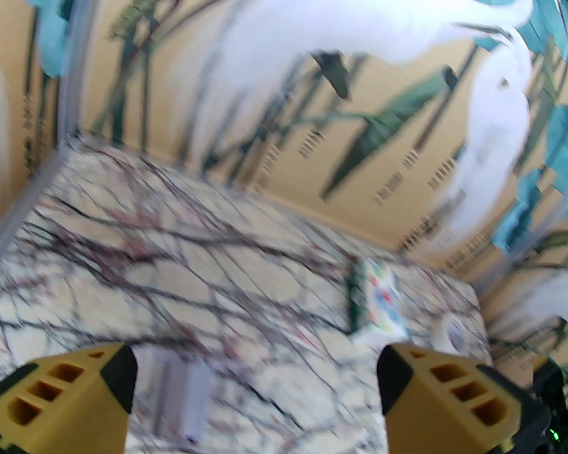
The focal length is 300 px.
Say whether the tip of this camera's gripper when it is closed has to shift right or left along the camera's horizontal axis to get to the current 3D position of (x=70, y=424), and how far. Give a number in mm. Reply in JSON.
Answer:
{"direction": "left", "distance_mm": 41}

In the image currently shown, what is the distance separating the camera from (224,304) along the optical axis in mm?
387

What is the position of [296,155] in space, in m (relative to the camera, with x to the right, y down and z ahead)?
(0.069, -0.111, 0.511)

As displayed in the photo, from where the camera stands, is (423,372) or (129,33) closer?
(423,372)

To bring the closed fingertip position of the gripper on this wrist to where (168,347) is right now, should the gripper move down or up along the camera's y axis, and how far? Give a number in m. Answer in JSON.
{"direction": "down", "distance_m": 0.107}

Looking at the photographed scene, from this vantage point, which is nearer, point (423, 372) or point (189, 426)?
point (423, 372)

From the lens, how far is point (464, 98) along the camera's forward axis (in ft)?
1.259

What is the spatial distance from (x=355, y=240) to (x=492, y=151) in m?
0.371

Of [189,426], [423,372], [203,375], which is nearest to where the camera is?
[423,372]

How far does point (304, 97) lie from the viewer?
43.3 cm

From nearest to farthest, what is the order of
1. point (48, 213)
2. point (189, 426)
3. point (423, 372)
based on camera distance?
point (423, 372) → point (189, 426) → point (48, 213)

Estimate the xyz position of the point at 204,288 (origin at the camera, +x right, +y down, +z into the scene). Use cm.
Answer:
(-7.1, 9.4, 38.8)

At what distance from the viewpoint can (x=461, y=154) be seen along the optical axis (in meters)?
0.464

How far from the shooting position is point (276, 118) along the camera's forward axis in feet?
1.525

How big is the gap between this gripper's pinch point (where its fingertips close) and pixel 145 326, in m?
0.275

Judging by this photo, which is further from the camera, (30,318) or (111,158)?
(111,158)

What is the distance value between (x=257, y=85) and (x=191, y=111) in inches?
4.73

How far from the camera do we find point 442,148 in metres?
0.463

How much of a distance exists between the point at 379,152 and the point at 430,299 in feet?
1.234

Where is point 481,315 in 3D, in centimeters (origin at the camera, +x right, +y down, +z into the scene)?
(69.1, 29.6, 66.0)

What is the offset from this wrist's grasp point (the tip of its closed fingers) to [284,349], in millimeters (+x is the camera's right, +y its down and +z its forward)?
(42, 133, 285)

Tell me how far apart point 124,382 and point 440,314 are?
28.02 inches

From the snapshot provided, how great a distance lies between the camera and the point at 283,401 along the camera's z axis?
323mm

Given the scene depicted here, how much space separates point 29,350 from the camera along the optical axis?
227 millimetres

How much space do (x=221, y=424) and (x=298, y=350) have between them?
15.5 cm

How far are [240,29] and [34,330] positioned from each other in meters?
0.479

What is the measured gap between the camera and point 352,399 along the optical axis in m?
0.358
